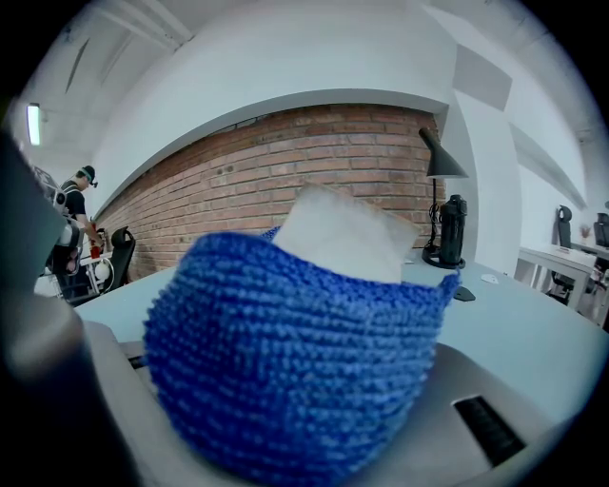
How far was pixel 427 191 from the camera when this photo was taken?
506 mm

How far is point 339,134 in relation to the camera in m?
0.536

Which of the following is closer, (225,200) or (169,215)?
(225,200)

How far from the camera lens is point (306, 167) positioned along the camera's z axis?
0.588 metres

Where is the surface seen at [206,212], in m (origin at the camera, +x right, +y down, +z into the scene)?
(-0.556, -0.170, 0.723)

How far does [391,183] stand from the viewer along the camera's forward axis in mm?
534

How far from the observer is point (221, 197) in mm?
689

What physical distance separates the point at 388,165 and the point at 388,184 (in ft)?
0.264

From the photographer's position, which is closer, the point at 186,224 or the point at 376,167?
the point at 376,167

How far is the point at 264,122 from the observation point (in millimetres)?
576

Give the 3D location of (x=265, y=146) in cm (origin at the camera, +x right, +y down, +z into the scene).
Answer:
(-18.4, -45.9, 60.0)

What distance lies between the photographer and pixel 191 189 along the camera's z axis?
71.9 cm

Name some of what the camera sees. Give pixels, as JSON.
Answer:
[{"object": "white tag", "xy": [338, 233]}]

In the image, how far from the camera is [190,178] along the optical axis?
0.709m

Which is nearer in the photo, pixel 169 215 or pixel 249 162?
pixel 249 162

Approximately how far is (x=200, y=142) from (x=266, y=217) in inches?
26.17

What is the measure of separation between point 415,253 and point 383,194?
0.898ft

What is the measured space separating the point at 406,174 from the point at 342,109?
41.1 centimetres
